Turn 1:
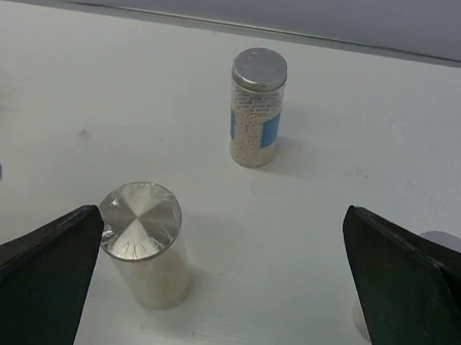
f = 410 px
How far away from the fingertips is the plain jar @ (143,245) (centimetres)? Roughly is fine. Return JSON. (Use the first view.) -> {"result_cm": 17}
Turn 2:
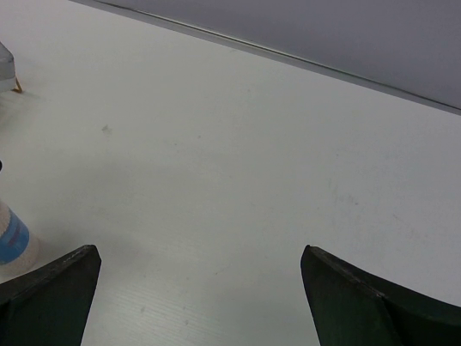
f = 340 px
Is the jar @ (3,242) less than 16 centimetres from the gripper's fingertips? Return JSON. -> {"result": false}
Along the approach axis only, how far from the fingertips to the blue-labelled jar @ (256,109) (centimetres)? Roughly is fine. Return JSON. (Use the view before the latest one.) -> {"result_cm": 24}
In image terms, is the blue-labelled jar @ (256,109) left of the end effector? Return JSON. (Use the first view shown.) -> {"result": false}
